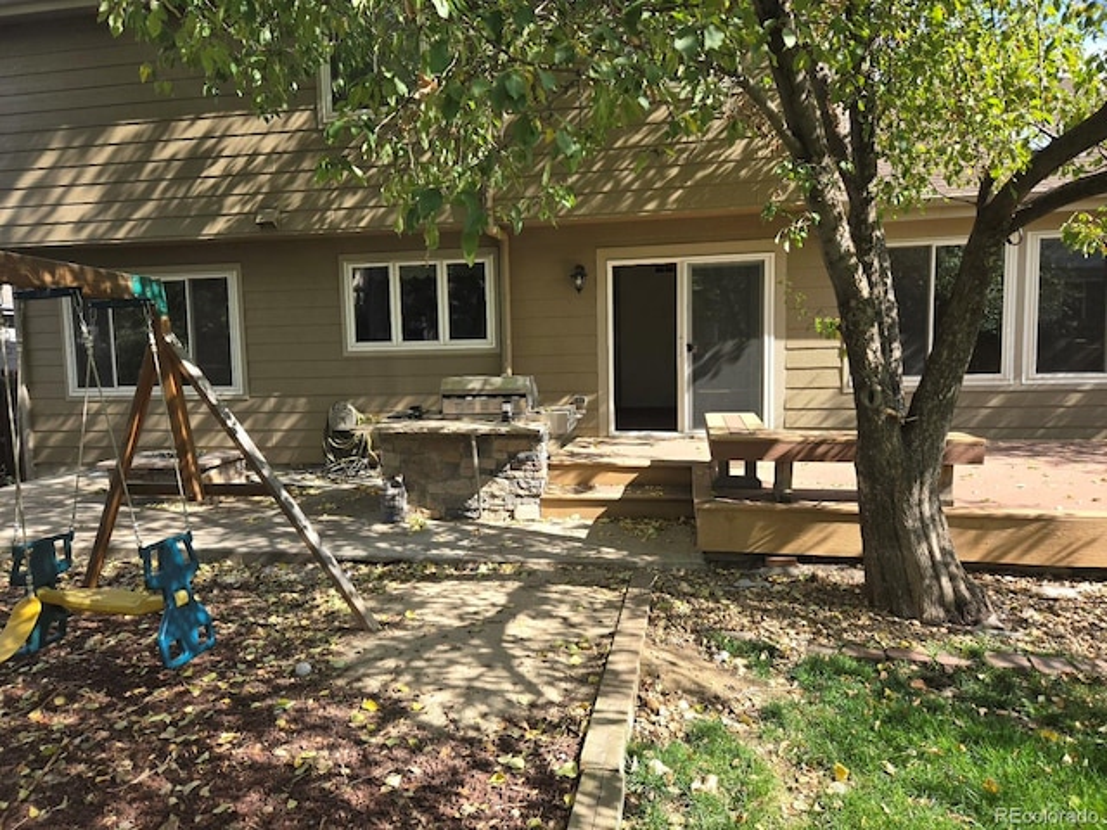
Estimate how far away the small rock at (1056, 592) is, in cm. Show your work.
Opposite edges: (1034, 592), (1079, 594)
Physical size ≈ 26.2 cm
Size in pixels = √((1079 - 1034)² + (594 - 592)²) = 45 px
Focal length ≈ 750 px
Distance = focal length · physical size / size in pixels = 750 · 26.2 / 45 = 436.7 cm
